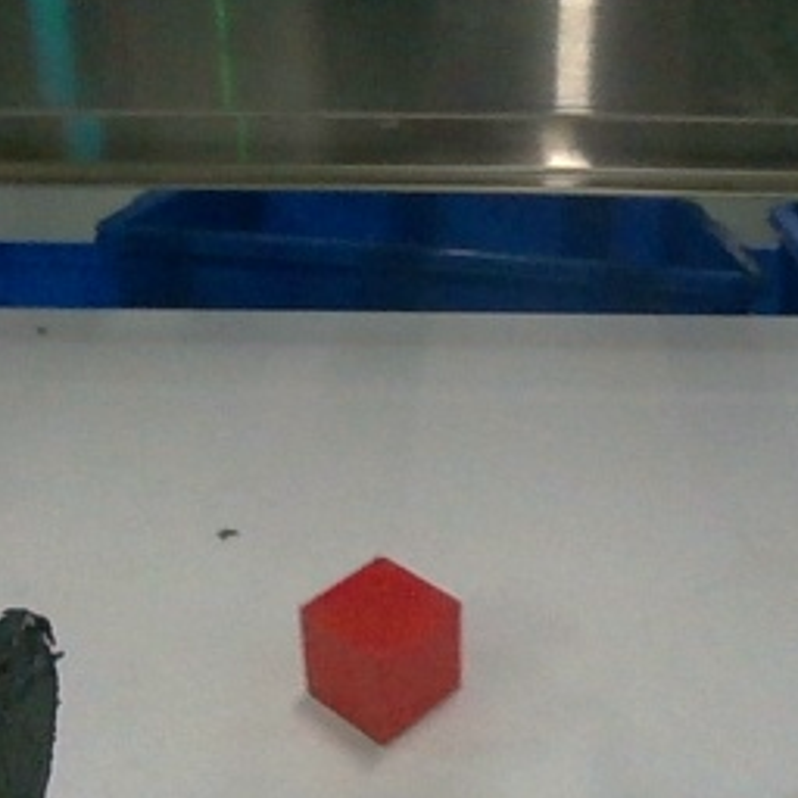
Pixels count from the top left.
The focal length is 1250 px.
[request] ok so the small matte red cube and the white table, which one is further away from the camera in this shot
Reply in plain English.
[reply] The white table is deeper.
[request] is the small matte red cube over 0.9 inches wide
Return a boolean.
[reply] True
